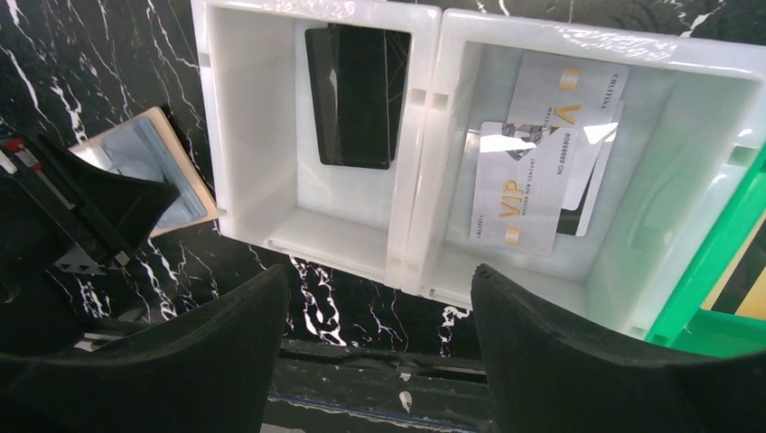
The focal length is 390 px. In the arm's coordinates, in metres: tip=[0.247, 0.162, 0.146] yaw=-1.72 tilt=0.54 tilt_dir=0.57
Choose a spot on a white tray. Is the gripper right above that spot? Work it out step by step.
White tray: at (411, 162)
Spot straight below the gripper: (417, 213)
Gap right in the picture ~ -0.004 m
Gap up in the picture ~ 0.026 m
Picture right, in the arm's axes = (cos(yaw), sin(yaw)) = (cos(-1.72), sin(-1.72)) = (-0.149, -0.989)
Picture up, in the arm's axes = (-sin(yaw), cos(yaw)) = (0.989, -0.149)
Move = gap right * picture right + gap up * picture up = -0.004 * (-0.149, -0.989) + 0.026 * (0.989, -0.149) = (0.026, 0.000) m
Goal = tip + move = (0.247, 0.162) + (0.026, 0.000) = (0.273, 0.162) m
Distance to move = sqrt(0.026**2 + 0.000**2) = 0.026 m
Lined up (within 0.02 m)? 0.026 >= 0.02, so no
